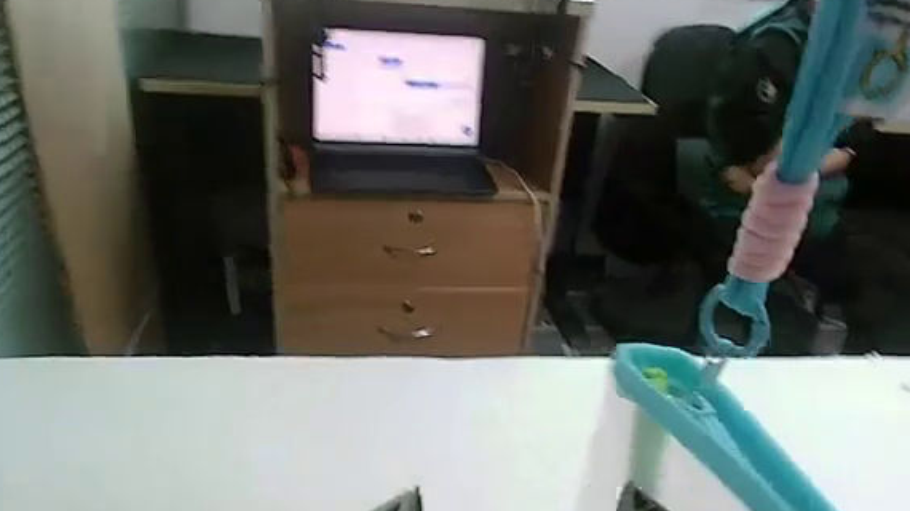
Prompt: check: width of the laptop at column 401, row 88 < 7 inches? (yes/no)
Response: No.

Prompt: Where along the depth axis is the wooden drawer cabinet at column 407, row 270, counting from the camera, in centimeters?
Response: 137.2 centimeters.

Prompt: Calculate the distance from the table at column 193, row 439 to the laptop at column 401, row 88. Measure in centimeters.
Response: 107.7 centimeters.

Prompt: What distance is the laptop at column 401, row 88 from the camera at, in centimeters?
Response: 139.9 centimeters.

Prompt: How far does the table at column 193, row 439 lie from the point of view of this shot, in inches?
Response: 19.5 inches.

